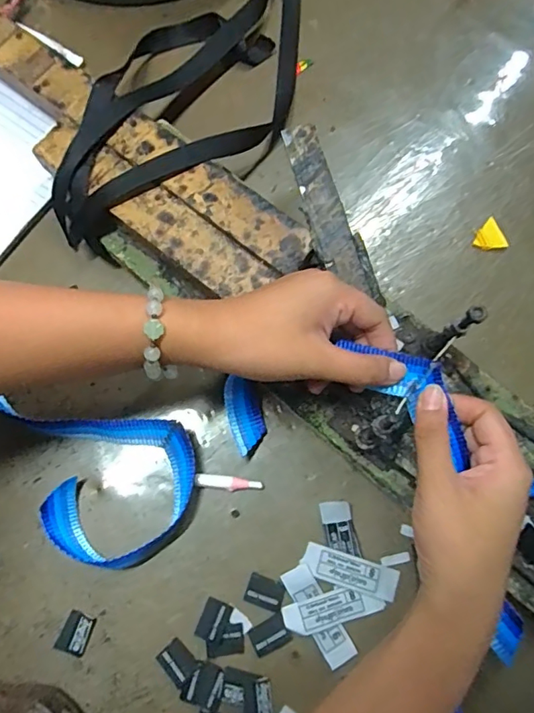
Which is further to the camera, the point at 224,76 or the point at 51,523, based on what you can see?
the point at 224,76

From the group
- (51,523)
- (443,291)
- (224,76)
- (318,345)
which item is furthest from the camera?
(224,76)

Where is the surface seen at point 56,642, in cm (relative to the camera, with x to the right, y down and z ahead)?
(-13.5, 18.4, 32.1)

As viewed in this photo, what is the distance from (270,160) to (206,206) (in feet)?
0.300

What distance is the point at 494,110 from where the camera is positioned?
1.384 feet

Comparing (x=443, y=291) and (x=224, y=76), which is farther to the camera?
(x=224, y=76)

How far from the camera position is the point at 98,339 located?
257mm

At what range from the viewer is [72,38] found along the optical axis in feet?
1.531

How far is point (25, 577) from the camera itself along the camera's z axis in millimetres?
335

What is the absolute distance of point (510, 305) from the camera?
37.7 centimetres

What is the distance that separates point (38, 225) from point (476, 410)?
13.83 inches

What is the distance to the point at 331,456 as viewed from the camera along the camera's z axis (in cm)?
35.1

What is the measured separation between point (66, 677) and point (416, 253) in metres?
0.385

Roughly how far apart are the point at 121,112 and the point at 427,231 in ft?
0.822

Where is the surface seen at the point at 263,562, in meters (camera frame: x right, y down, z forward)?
(-0.002, 0.138, 0.333)

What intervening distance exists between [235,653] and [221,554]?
61 millimetres

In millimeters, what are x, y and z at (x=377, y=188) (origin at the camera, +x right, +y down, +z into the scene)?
(90, -136, 406)

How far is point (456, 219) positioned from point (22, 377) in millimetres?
332

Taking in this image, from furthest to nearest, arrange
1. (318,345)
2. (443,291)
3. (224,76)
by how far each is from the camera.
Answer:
(224,76)
(443,291)
(318,345)

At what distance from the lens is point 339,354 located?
0.275 m

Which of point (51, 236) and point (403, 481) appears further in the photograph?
point (51, 236)

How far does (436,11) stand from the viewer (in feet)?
1.488

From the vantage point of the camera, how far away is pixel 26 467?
0.353 m
